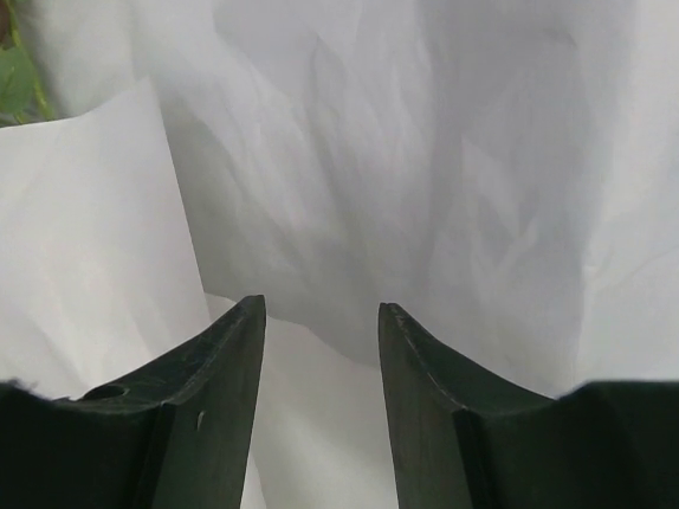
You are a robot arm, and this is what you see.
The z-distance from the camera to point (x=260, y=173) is 0.225 m.
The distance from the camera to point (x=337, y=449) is 0.232 m.
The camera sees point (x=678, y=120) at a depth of 0.190 m.
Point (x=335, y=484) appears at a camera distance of 0.235 m.
